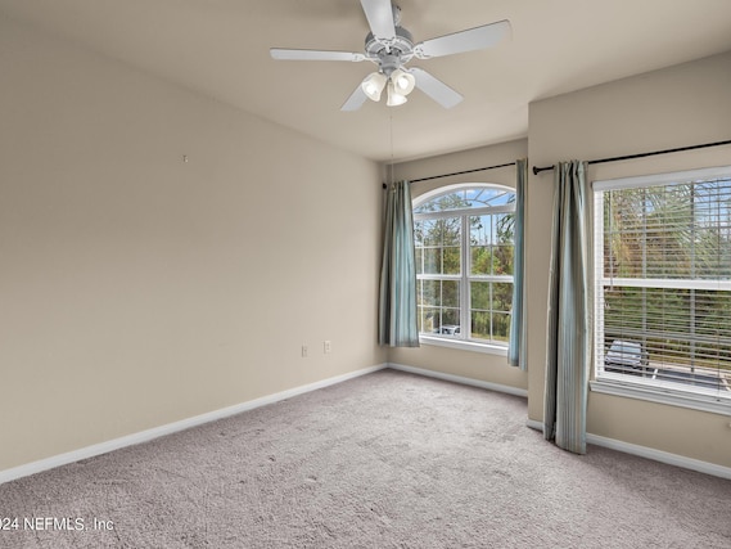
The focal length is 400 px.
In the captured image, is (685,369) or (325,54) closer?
(325,54)

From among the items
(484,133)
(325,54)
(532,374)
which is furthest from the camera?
(484,133)

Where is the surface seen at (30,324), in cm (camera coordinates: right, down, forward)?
(-199, 30, 245)

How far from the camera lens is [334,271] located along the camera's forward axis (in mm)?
4446

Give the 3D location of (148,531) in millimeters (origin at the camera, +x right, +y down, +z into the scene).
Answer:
(-1050, 1247, 1977)

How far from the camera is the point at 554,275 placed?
2942mm

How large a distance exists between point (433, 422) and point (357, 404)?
0.77 meters

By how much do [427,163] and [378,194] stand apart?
0.71m

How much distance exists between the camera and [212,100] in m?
3.30

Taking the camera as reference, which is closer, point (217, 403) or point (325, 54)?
point (325, 54)

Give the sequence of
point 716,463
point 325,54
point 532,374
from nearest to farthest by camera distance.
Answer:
point 325,54, point 716,463, point 532,374

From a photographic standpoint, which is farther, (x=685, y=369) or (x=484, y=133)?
(x=484, y=133)

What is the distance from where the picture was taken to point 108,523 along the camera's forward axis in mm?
2039

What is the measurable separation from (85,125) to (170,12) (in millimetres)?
993

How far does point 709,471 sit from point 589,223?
1769mm

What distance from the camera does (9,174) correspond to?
2.38m

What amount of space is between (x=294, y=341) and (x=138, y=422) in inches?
58.1

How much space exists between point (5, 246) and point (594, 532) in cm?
352

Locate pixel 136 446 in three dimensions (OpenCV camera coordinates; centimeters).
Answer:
(-159, 120, 285)

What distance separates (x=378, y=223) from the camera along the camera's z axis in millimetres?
4994

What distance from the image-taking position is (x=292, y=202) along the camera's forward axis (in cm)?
397

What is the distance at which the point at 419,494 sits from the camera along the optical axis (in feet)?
7.43

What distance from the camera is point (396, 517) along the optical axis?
2061 mm
